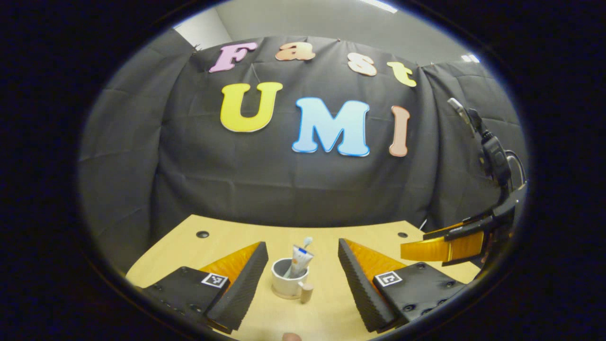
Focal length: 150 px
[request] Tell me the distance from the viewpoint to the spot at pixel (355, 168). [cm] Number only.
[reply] 78.1
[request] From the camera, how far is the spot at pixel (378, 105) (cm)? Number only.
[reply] 74.5
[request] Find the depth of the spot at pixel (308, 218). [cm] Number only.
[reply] 79.3
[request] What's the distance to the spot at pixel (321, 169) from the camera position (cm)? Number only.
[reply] 77.1
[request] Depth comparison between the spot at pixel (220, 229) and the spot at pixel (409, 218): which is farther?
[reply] spot at pixel (409, 218)
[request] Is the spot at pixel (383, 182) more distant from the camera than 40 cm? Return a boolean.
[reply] True
